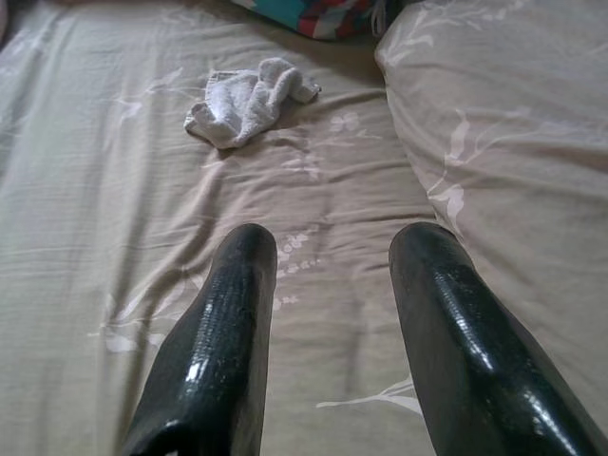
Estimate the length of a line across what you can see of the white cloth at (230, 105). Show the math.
Physical span: about 17.9 cm
Edge pixels: (190, 132), (292, 65)
Span in the image = sqrt((292 - 190)^2 + (132 - 65)^2) = 122 px
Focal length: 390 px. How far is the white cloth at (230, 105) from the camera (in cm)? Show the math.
Depth = focal length * physical span / span in the image = 390 * 17.9 / 122 = 57.2 cm
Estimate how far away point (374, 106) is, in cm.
55.4
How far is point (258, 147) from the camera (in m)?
0.534
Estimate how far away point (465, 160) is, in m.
0.361
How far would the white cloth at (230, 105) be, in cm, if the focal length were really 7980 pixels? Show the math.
Depth = focal length * physical span / span in the image = 7980 * 17.9 / 122 = 1170.8 cm
